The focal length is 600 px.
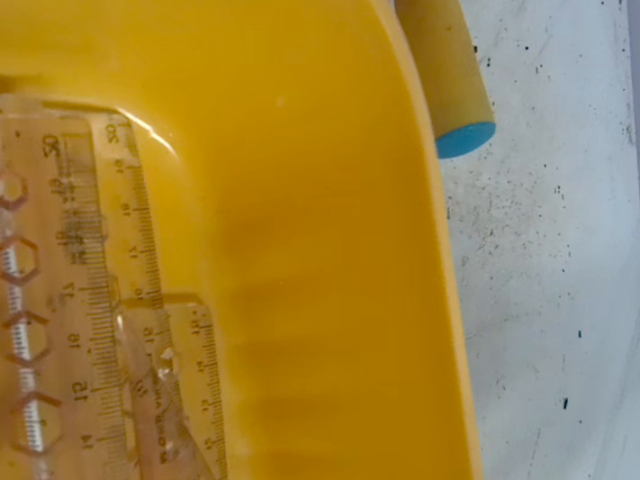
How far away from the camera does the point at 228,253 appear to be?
0.169 meters

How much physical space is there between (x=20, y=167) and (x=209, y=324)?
0.215 feet

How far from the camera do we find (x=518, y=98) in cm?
40.5

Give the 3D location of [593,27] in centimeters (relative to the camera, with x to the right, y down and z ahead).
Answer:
(20.4, -15.0, 57.4)

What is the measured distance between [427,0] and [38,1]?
17.6cm

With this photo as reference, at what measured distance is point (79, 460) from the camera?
0.418ft

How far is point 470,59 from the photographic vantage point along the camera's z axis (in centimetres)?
25.4

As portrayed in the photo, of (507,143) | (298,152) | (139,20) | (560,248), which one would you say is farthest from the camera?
(560,248)

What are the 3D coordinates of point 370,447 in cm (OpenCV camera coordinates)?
(1.2, 4.9, 15.5)

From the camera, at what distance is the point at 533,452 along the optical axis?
0.378 metres

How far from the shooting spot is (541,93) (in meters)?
0.440

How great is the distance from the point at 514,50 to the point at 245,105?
0.290 meters

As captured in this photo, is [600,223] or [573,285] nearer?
[573,285]

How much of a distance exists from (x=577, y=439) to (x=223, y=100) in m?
0.384

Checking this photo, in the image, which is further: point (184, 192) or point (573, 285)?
point (573, 285)

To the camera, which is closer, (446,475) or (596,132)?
(446,475)

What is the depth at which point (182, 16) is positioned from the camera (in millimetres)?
135

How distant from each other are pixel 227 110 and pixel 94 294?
0.179 ft

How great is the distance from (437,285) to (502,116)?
0.258 m

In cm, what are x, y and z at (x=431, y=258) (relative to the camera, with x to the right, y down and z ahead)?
(2.3, 0.5, 14.5)

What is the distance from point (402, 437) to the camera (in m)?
0.152

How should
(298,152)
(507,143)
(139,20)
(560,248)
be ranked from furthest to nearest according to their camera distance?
1. (560,248)
2. (507,143)
3. (298,152)
4. (139,20)

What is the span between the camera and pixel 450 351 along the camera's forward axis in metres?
0.145
